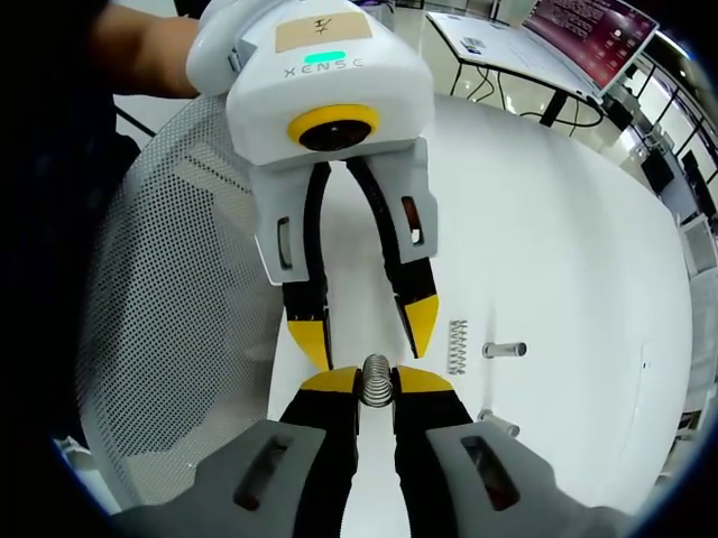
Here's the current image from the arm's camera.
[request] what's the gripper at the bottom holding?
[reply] a small metal spring
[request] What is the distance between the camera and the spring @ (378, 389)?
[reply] 0.103 m
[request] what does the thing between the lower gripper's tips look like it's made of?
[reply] it looks like it's made of shiny metal.
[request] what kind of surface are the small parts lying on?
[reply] a white tabletop
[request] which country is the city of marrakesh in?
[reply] morocco
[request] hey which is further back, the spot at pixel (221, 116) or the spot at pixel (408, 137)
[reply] the spot at pixel (221, 116)
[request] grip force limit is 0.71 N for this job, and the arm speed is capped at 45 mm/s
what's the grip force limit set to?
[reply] the grip force limit is 0.71 N.
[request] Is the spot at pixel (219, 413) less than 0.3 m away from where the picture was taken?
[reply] yes
